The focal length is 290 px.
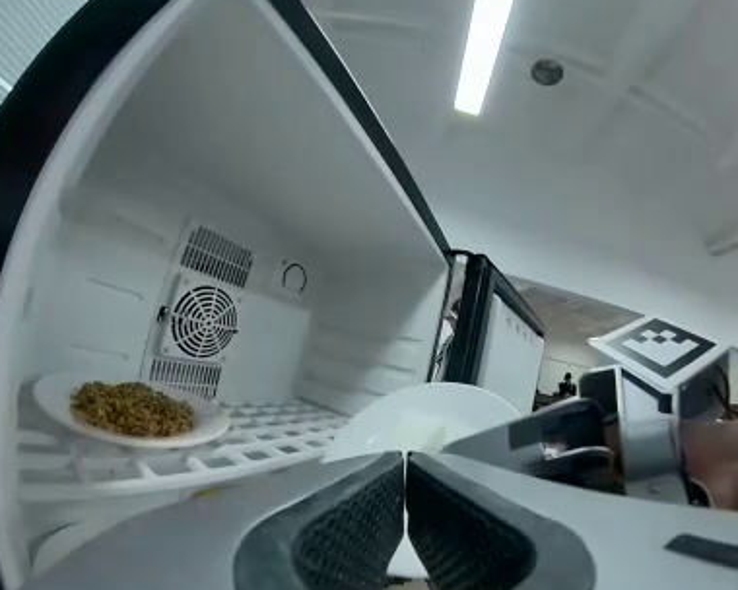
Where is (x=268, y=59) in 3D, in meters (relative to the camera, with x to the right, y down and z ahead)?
(-0.056, -0.126, 0.131)

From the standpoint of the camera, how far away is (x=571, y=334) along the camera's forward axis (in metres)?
4.437

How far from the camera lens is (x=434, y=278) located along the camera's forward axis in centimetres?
38.4

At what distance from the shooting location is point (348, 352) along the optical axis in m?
0.414

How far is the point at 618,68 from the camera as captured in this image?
154.1cm

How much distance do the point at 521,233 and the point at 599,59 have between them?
171.3 centimetres

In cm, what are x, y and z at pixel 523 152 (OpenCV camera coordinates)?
(163.1, -156.1, 272.9)

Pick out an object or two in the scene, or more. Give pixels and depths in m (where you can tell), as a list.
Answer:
- plate [426,414]
- fridge shelf [243,437]: 0.223 m

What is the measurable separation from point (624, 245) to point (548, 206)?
3.362 feet

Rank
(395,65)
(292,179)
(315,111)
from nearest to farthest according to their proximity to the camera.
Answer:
(315,111), (292,179), (395,65)

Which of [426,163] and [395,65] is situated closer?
[395,65]

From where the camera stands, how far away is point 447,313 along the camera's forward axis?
15.15 inches

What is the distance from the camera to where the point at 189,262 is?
0.296 meters

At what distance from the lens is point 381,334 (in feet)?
1.306

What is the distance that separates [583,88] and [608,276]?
1877mm

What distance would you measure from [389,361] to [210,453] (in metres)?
0.248

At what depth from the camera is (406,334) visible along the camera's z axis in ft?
1.252

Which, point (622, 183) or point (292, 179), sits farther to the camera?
point (622, 183)
